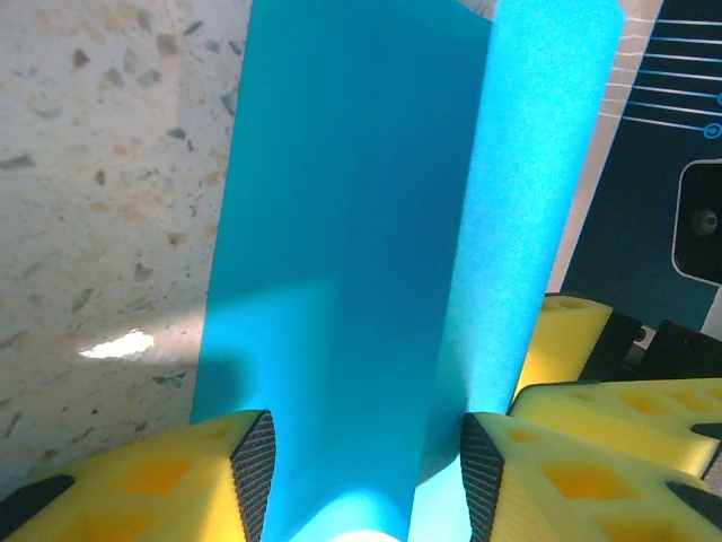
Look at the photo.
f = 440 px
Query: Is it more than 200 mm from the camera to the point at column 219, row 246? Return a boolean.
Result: false
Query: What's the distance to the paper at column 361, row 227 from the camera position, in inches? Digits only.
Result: 3
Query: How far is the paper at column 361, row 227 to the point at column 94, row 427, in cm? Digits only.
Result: 6
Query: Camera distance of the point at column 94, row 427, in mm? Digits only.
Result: 70
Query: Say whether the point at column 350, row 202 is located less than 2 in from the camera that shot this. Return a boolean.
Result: false
